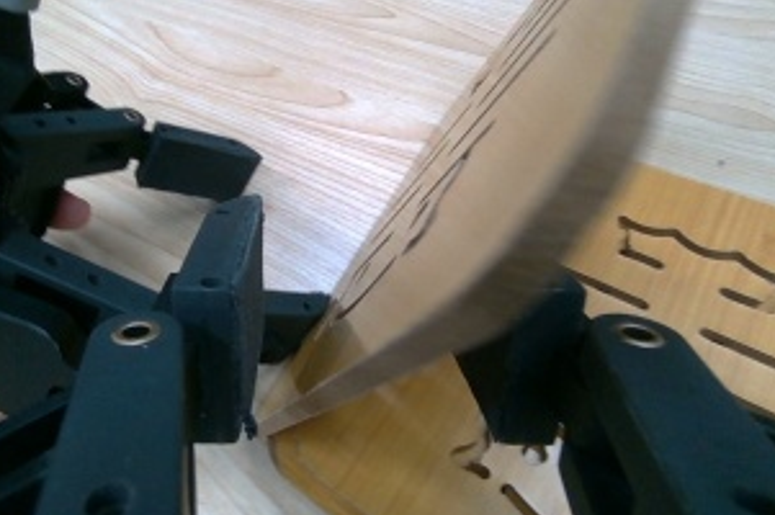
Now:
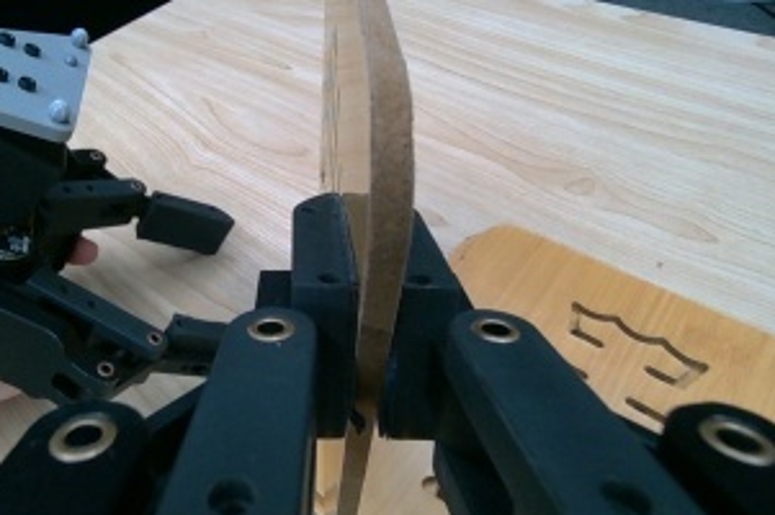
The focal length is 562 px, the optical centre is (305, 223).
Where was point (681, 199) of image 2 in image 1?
[732, 85]
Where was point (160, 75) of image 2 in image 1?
[94, 1]
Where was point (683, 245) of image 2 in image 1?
[744, 138]
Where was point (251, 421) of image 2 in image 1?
on the gripper
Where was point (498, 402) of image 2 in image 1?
on the gripper
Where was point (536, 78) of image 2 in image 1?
out of view
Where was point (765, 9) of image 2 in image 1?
out of view
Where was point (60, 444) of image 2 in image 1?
on the gripper
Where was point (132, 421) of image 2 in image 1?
on the gripper
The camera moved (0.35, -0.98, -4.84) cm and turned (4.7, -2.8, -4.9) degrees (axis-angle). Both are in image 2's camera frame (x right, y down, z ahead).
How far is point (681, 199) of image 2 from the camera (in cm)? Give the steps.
Match in image 1: (732, 85)
Lens distortion: small
With the camera's turn undone = (732, 85) rotated by (-4.7, 2.8, 4.9) degrees = (779, 167)
Disparity in x = 779 − 681 = 98 px
Pixels from centre = 779 − 305 = 474 px
Depth = (focal length × move right − pixels from centre × move ahead) / disparity = (562 × 0.35 − 474 × (-4.84)) / 98 = (196.7 − (-2294.16)) / 98 = 2490.86 / 98 = 25.4 cm
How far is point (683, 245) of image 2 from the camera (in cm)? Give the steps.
Match in image 1: (744, 138)
Lens distortion: small
With the camera's turn undone = (744, 138) rotated by (-4.7, 2.8, 4.9) degrees = (791, 222)
Disparity in x = 791 − 683 = 108 px
Pixels from centre = 791 − 305 = 486 px
Depth = (focal length × move right − pixels from centre × move ahead) / disparity = (562 × 0.35 − 486 × (-4.84)) / 108 = (196.7 − (-2352.24)) / 108 = 2548.94 / 108 = 23.6 cm
